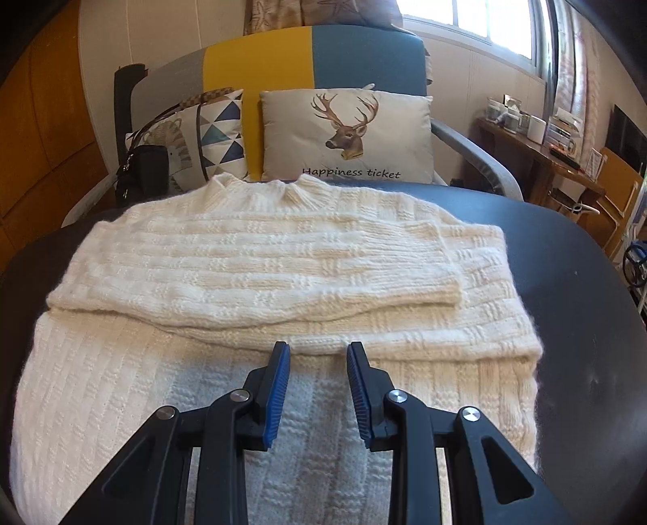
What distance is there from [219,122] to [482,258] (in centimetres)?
72.3

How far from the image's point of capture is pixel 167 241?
188mm

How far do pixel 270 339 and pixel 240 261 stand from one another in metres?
0.06

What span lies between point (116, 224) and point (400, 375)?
34.4cm

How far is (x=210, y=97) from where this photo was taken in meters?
0.55

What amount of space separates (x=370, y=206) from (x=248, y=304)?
16.0cm

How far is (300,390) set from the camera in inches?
4.91

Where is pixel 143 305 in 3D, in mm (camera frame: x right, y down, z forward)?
(-121, 16, 141)

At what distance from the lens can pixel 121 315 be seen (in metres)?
0.16

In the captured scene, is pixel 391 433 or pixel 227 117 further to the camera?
pixel 227 117

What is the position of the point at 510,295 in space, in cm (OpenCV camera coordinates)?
(13.6, 0.9, 13.7)

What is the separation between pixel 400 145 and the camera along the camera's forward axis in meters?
0.58

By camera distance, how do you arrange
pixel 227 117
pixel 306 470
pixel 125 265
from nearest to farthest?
1. pixel 306 470
2. pixel 125 265
3. pixel 227 117

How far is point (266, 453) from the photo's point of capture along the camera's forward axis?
100mm

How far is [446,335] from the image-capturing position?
0.13m

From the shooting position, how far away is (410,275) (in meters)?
0.15

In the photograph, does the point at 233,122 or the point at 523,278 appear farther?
the point at 233,122

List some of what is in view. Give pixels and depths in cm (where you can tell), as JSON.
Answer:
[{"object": "desk", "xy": [574, 291]}, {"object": "deer cushion", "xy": [348, 133], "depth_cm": 57.2}]
